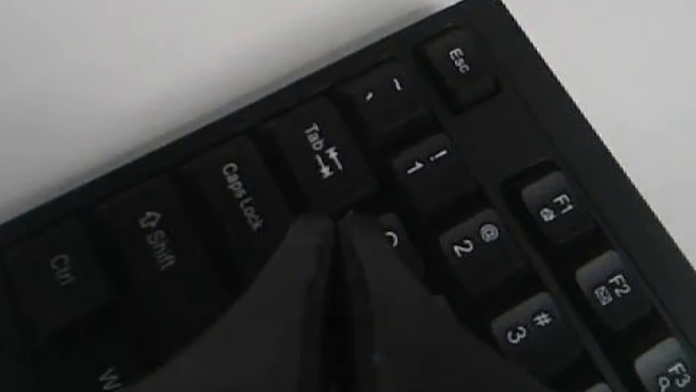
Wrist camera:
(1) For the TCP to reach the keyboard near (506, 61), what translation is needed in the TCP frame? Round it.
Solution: 0.04 meters right, then 0.03 meters up, then 0.06 meters forward.
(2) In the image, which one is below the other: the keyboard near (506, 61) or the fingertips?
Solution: The fingertips.
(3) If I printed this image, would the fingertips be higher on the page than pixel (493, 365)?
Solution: Yes.
